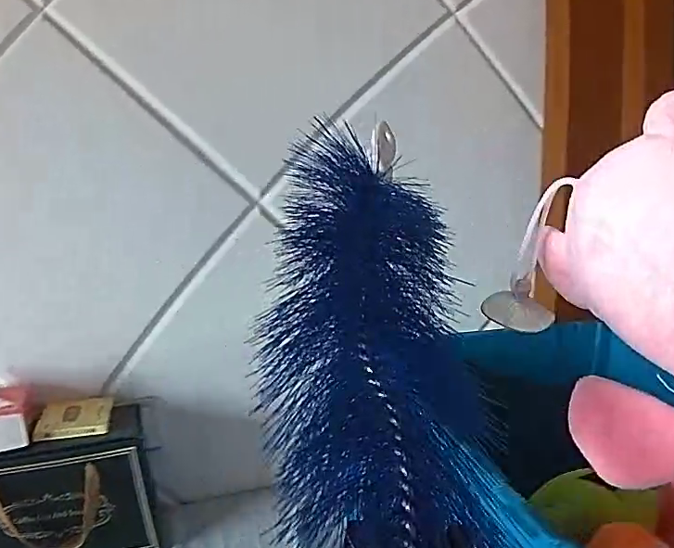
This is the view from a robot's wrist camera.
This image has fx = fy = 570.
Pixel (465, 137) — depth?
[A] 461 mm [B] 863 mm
B

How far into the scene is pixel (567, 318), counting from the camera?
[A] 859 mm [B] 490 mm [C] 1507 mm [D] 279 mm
A

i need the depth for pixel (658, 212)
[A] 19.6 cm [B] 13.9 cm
B

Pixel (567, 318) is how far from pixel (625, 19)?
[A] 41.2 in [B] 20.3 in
B

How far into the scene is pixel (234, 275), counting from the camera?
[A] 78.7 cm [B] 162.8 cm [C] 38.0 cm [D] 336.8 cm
A

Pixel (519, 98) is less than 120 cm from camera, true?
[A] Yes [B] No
A

